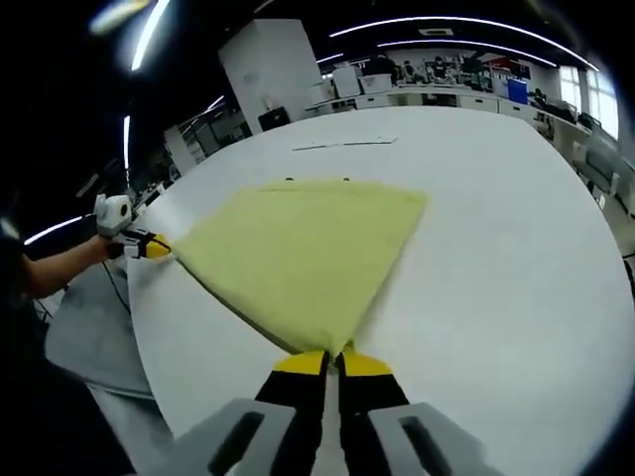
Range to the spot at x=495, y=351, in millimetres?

94 millimetres

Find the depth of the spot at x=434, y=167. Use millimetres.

273 millimetres

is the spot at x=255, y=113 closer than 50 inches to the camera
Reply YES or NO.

NO

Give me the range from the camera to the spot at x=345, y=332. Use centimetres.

12.9 centimetres

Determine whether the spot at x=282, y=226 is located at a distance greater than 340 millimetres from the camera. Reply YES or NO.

NO

